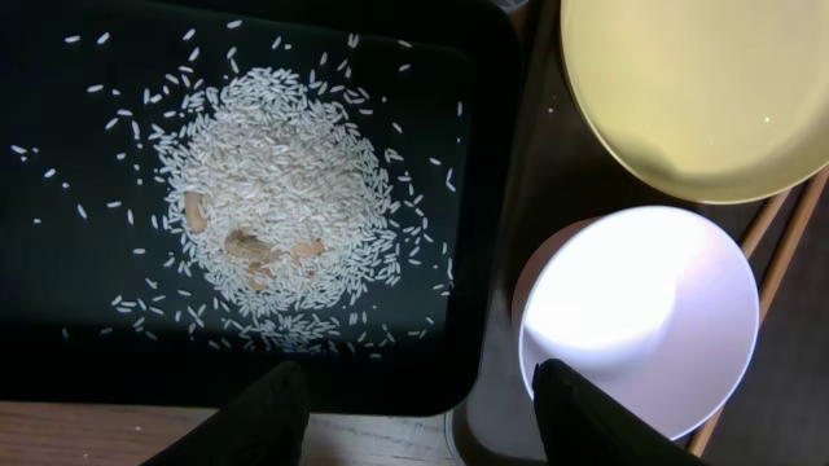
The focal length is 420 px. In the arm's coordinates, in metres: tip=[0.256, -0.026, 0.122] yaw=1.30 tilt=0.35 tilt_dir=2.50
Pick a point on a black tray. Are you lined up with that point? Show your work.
Black tray: pixel (70, 266)
Where the gripper would land: (383, 266)
Gap right in the image ≈ -0.153 m
Gap up in the image ≈ 0.002 m
Image right, in the arm's axes = (cos(yaw), sin(yaw)) = (cos(1.30), sin(1.30)) = (0.267, 0.964)
Image up, in the arm's axes = (-sin(yaw), cos(yaw)) = (-0.964, 0.267)
Move = gap right · image right + gap up · image up = -0.153 · (0.267, 0.964) + 0.002 · (-0.964, 0.267) = (-0.043, -0.147) m
New position = tip + move = (0.256, -0.026) + (-0.043, -0.147) = (0.213, -0.173) m
Distance to move = √((-0.043)² + (-0.147)²) = 0.153 m
Lined up (within 0.02 m)? 0.153 ≥ 0.02, so no
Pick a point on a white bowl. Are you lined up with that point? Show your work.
White bowl: pixel (637, 302)
Where the gripper would land: (383, 266)
Gap right in the image ≈ 0.144 m
Gap up in the image ≈ -0.022 m
Image right, in the arm's axes = (cos(yaw), sin(yaw)) = (cos(1.30), sin(1.30)) = (0.267, 0.964)
Image up, in the arm's axes = (-sin(yaw), cos(yaw)) = (-0.964, 0.267)
Move = gap right · image right + gap up · image up = 0.144 · (0.267, 0.964) + (-0.022) · (-0.964, 0.267) = (0.060, 0.133) m
New position = tip + move = (0.256, -0.026) + (0.060, 0.133) = (0.316, 0.107) m
Distance to move = √(0.060² + 0.133²) = 0.146 m
Lined up (within 0.02 m)? 0.146 ≥ 0.02, so no
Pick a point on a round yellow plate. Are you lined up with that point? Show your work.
Round yellow plate: pixel (697, 73)
Where the gripper would land: (383, 266)
Gap right in the image ≈ 0.169 m
Gap up in the image ≈ 0.105 m
Image right, in the arm's axes = (cos(yaw), sin(yaw)) = (cos(1.30), sin(1.30)) = (0.267, 0.964)
Image up, in the arm's axes = (-sin(yaw), cos(yaw)) = (-0.964, 0.267)
Move = gap right · image right + gap up · image up = 0.169 · (0.267, 0.964) + 0.105 · (-0.964, 0.267) = (-0.056, 0.191) m
New position = tip + move = (0.256, -0.026) + (-0.056, 0.191) = (0.200, 0.165) m
Distance to move = √((-0.056)² + 0.191²) = 0.199 m
Lined up (within 0.02 m)? 0.199 ≥ 0.02, so no
